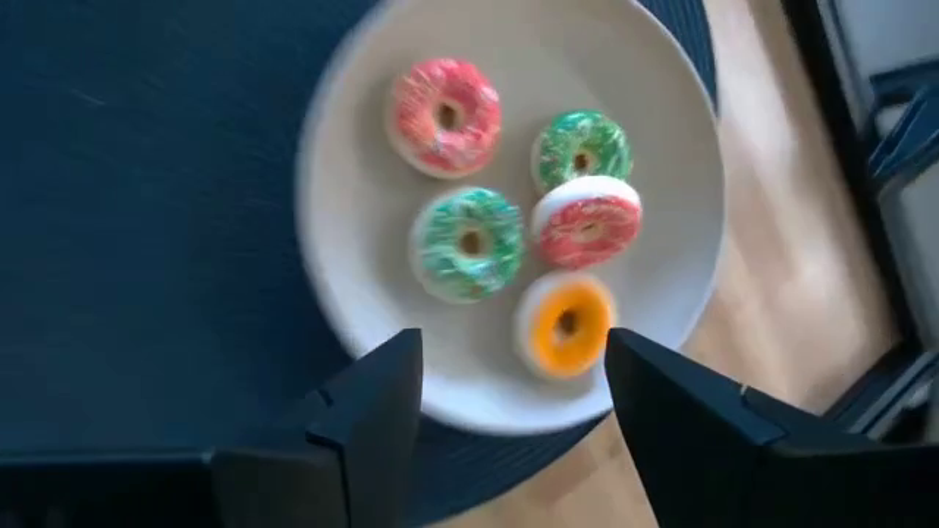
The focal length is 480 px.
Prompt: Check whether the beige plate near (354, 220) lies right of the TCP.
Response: no

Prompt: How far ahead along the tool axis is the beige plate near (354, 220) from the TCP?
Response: Looks like 3.8 inches.

